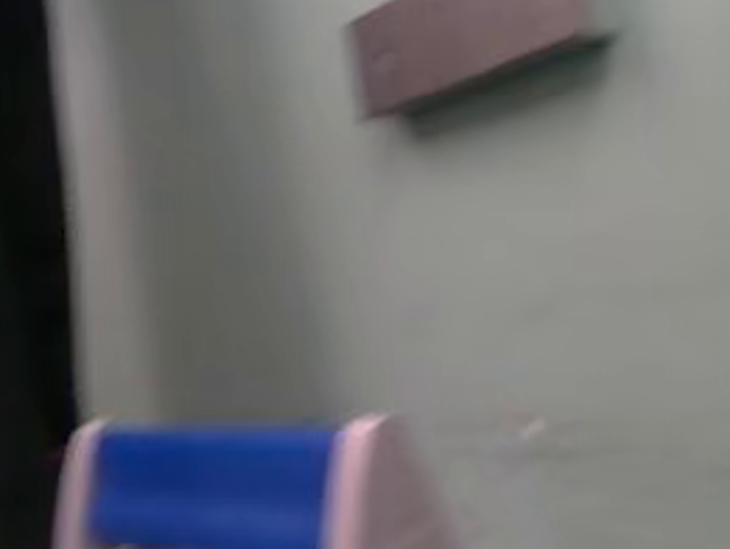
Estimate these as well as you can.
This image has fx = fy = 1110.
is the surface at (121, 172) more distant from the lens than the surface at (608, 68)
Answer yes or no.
Yes.
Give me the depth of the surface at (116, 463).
About 67.8 centimetres.
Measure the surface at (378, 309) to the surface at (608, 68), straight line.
About 34.6 centimetres.
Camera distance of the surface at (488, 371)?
About 96.3 centimetres.
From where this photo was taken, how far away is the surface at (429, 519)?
About 50.0 centimetres.
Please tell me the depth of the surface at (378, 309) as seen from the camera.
About 107.5 centimetres.
